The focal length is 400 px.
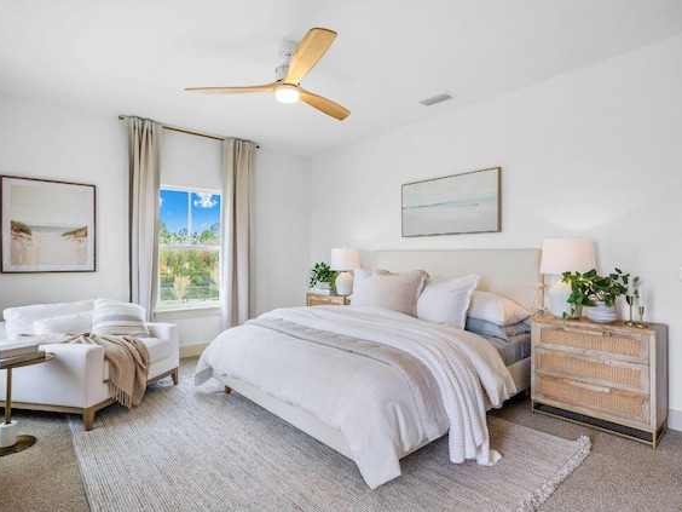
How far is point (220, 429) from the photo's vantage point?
8.96 ft

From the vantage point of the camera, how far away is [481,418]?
2.23 m

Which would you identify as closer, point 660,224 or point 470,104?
point 660,224

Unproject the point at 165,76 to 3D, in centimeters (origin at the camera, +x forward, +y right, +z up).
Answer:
(331, -147, 150)

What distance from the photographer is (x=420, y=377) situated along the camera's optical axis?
216 cm

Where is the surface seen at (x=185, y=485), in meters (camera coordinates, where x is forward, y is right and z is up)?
(2.05, -0.80, -1.19)

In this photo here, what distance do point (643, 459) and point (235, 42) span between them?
371cm

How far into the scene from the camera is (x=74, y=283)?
405 centimetres

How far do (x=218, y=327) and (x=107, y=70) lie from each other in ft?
10.0

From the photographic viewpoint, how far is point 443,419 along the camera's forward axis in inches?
85.7

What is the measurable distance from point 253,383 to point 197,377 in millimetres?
933

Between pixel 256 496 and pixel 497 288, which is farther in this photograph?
pixel 497 288

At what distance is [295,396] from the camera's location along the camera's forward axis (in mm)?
2369

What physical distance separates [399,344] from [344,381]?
1.58 feet

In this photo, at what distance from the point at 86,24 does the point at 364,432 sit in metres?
3.02

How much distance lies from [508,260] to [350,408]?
2.27 metres

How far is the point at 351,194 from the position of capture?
5324mm

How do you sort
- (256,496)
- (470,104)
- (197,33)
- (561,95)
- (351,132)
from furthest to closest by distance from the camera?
(351,132), (470,104), (561,95), (197,33), (256,496)

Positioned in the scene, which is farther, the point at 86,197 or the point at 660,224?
the point at 86,197

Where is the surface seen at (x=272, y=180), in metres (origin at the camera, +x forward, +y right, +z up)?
(5.56, -0.96, 1.05)

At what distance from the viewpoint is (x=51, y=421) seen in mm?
2842

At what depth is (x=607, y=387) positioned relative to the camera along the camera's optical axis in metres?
2.63

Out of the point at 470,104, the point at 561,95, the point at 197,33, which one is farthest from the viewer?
the point at 470,104
